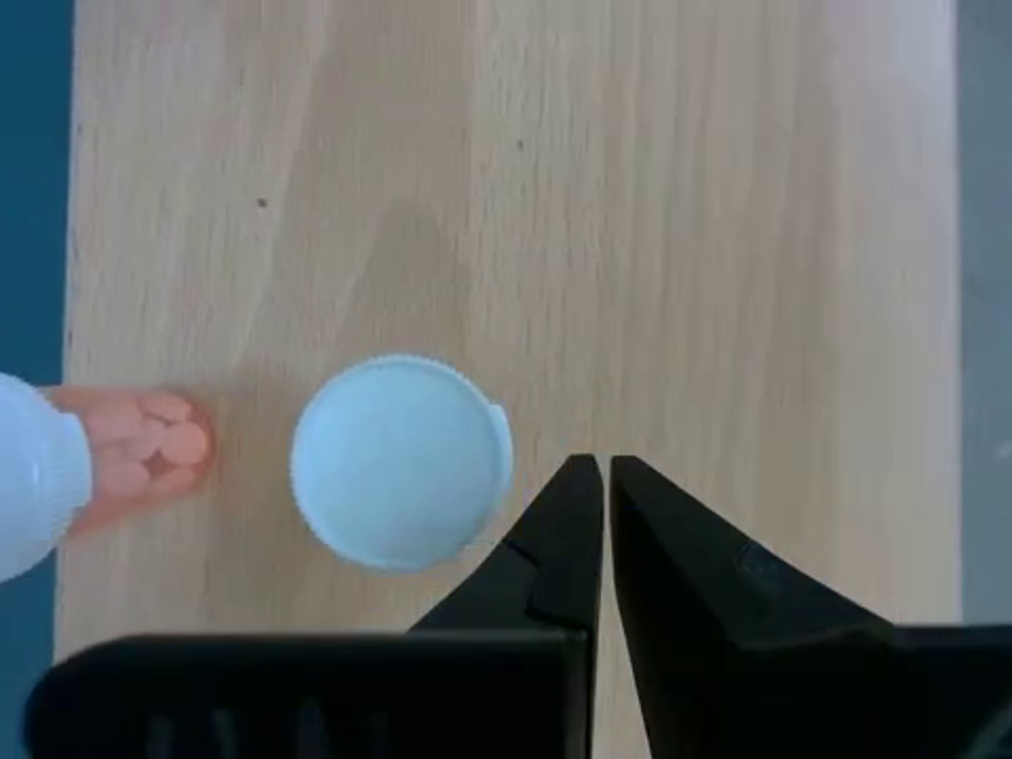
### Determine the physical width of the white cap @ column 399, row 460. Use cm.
2.5

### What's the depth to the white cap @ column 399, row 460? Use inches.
3.1

